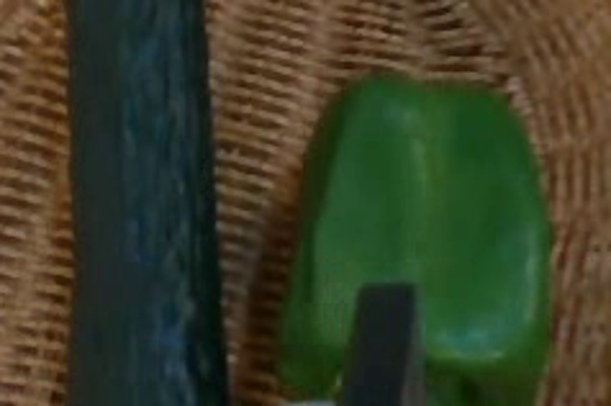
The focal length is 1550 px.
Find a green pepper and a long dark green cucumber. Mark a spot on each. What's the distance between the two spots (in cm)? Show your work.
Green pepper: pixel (419, 178), depth ≈ 36.9 cm
Long dark green cucumber: pixel (145, 337), depth ≈ 35.5 cm
Offset across the image ≈ 7.2 cm
Depth offset = 36.9 - 35.5 = 1.4 cm
Straight-line distance = √(offset across the image² + depth offset²) = √(7.2² + 1.4²) = 7.3 cm
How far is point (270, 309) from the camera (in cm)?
41.4
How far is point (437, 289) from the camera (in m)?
0.35
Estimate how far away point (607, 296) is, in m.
0.41
